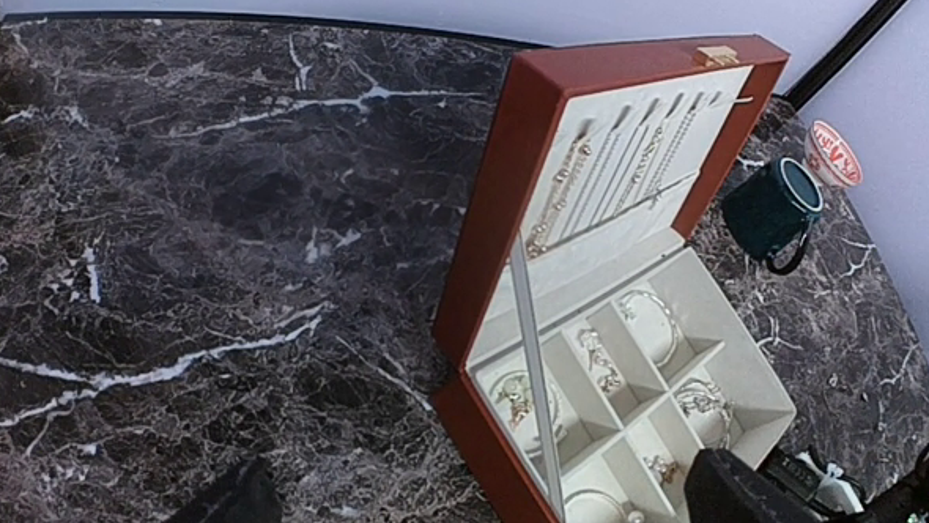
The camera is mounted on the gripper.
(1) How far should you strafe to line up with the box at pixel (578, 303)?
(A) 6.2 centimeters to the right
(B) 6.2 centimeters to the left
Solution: A
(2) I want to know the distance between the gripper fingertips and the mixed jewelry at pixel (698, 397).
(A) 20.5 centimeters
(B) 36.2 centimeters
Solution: B
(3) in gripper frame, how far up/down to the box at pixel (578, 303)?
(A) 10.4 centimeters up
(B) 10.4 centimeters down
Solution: B
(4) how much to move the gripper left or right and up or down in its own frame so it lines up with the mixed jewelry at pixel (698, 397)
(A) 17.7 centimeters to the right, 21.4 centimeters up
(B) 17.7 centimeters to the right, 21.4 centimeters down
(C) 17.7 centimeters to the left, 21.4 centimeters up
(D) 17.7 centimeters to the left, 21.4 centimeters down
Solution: B
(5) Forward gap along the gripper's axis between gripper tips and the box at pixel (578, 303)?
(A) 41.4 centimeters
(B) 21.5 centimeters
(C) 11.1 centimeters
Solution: B
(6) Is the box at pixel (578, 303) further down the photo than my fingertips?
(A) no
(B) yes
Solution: A
